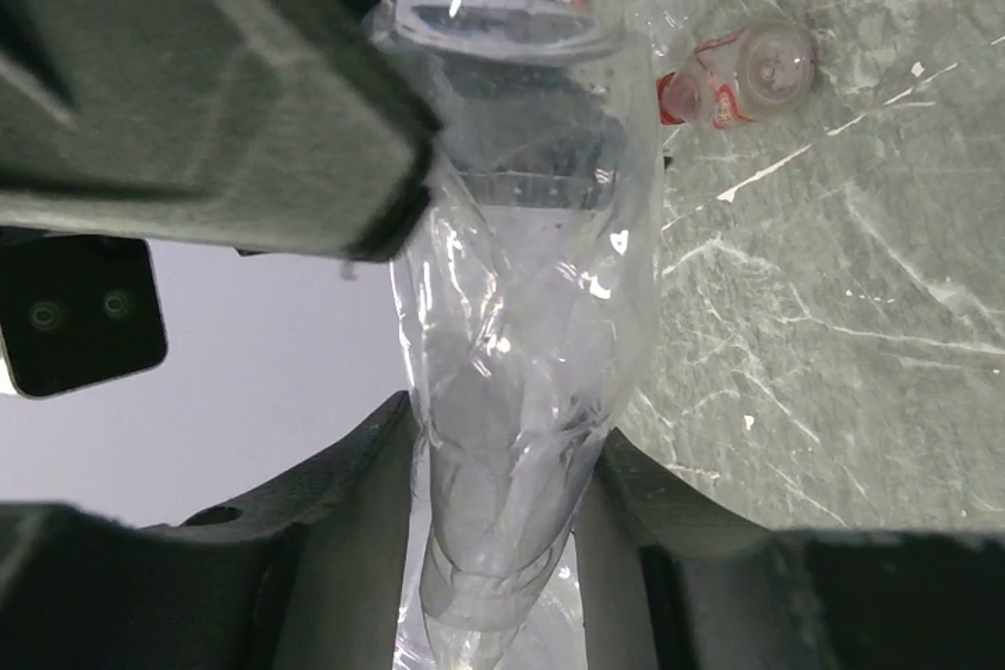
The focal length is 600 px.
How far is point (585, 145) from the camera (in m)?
0.114
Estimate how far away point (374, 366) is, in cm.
66.5
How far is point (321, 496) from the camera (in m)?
0.084
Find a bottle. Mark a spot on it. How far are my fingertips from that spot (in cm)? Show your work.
Where the fingertips would meet: pixel (498, 409), depth ≈ 14.9 cm
Bottle: pixel (740, 83), depth ≈ 37.3 cm
Forward = object depth − fingertip depth = 37.3 − 14.9 = 22.4 cm
Right of the fingertips ≈ 14.1 cm
Down from the fingertips ≈ -17.7 cm
Total distance = √(forward² + right² + down²) = √(22.4² + 14.1² + (-17.7)²) = 31.8 cm
